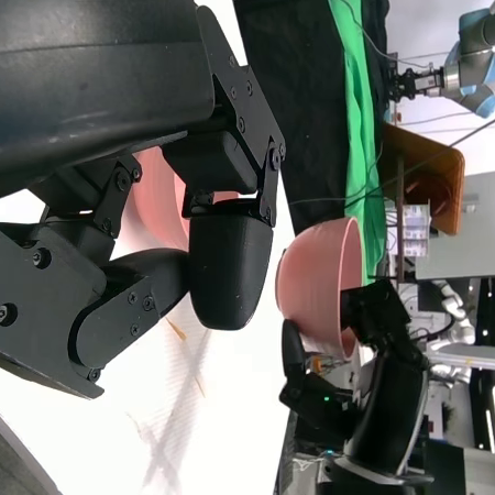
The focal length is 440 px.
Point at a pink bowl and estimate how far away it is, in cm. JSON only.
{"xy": [322, 261], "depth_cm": 31.9}
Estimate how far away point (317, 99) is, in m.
0.917
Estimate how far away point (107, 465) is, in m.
0.308
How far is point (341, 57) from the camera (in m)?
0.868
